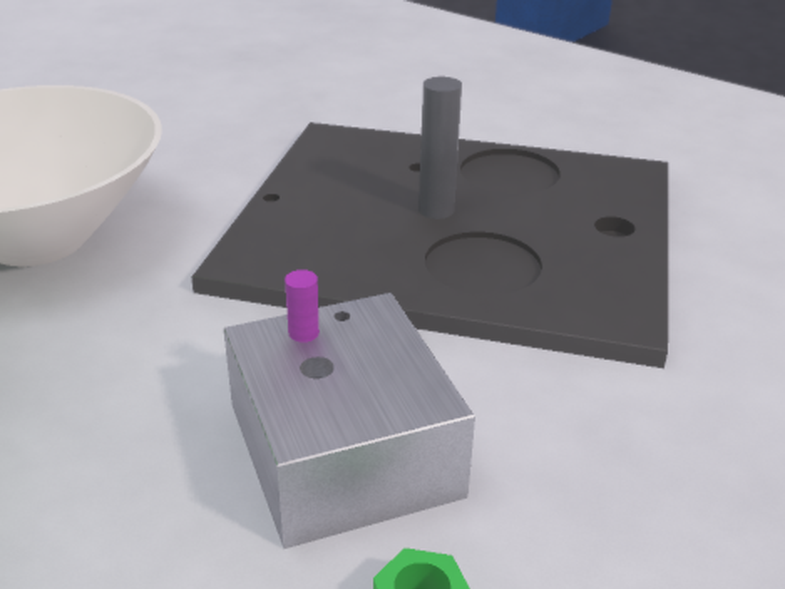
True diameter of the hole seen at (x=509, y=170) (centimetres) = 5.4
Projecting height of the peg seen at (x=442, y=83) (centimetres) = 6.6
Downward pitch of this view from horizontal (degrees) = 35
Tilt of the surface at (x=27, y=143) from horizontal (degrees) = 50
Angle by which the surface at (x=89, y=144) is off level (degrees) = 50
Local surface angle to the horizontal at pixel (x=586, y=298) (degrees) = 0
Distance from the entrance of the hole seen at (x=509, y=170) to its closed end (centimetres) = 0.4
